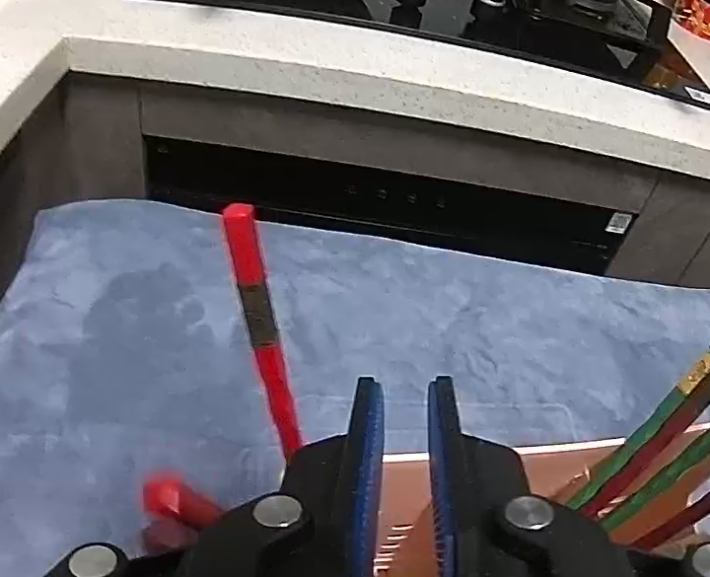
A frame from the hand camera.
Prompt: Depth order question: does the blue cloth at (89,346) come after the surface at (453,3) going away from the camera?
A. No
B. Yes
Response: A.

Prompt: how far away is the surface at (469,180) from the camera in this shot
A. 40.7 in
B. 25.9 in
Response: B.

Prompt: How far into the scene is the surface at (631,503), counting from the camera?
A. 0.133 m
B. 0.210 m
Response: B.

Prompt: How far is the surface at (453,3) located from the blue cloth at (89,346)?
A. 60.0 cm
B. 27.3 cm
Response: A.

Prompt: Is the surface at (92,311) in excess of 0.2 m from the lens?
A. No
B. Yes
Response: B.

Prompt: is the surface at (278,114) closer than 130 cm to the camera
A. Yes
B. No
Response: A.

